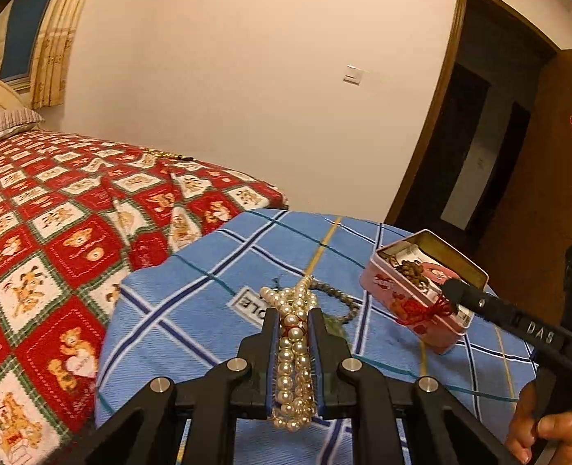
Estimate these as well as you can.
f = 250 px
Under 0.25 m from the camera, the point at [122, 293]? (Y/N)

Y

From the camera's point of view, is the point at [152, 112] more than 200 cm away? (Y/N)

N

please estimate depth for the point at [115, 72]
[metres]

1.370 m

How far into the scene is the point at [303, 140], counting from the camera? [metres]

1.368 m

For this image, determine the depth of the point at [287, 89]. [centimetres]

126.1 cm

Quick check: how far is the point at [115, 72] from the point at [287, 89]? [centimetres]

146.9 cm

